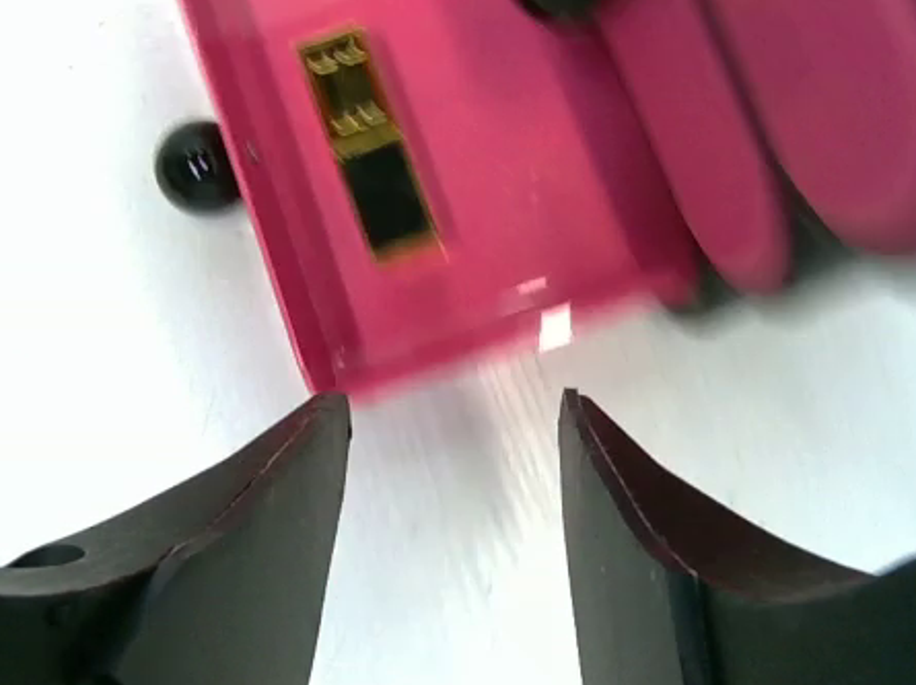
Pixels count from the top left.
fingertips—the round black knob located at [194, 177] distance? 14.0 centimetres
